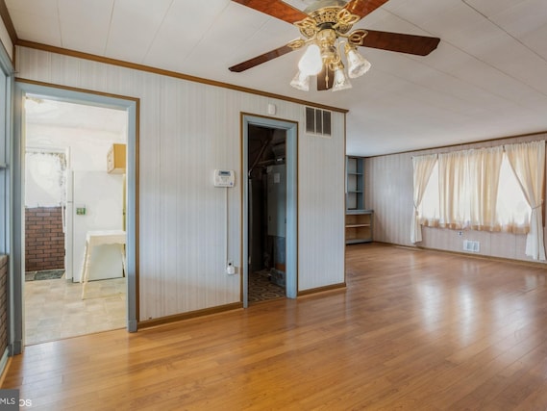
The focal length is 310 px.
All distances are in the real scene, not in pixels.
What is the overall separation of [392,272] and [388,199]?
3.65 metres

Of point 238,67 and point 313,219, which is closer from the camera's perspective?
point 238,67

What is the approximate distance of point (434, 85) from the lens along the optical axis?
3.36 metres

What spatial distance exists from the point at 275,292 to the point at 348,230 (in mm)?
5369

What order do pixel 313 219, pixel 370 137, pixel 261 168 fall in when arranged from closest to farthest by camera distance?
pixel 313 219 → pixel 261 168 → pixel 370 137

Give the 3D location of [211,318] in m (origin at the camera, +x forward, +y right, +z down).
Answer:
(3.16, -0.65, 1.17)

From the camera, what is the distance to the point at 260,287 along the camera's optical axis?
434 cm

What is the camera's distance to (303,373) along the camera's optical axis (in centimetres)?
217

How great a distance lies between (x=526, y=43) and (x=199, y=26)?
8.29 feet

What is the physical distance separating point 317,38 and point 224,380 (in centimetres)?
220

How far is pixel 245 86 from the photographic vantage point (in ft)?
11.1

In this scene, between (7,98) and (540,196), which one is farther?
(540,196)

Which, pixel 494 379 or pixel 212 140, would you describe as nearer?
pixel 494 379

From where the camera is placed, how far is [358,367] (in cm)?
228

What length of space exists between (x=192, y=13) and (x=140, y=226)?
183 cm

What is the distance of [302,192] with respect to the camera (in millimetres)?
3938

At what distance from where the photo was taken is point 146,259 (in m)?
2.86

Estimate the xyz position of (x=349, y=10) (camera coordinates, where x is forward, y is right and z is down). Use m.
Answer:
(1.48, 0.36, -0.94)

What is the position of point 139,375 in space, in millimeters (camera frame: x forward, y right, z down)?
(2102, -939, 1193)

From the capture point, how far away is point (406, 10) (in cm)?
200

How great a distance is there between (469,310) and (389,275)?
1672 millimetres

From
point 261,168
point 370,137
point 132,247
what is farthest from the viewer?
point 370,137

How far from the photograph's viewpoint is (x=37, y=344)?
8.22 ft
